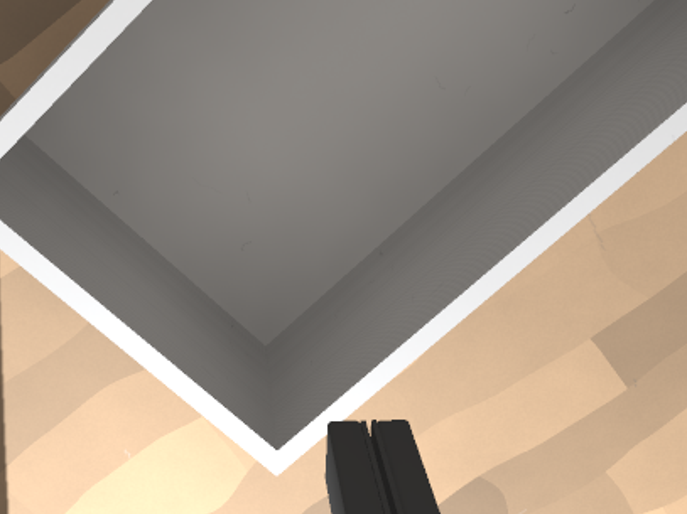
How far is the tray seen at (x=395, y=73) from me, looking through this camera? 217 millimeters
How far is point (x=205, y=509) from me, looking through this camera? 264 millimeters
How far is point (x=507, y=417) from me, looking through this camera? 264 millimeters
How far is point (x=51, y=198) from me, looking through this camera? 197 millimeters
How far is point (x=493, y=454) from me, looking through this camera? 269 millimeters
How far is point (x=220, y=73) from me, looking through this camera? 211 millimeters
